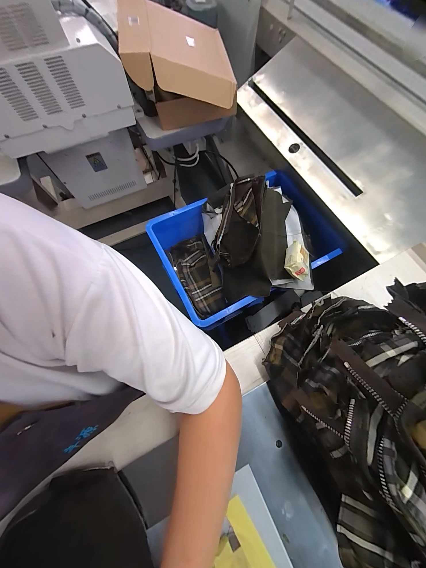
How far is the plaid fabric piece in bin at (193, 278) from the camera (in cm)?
67.8
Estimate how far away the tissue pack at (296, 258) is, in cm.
51.9
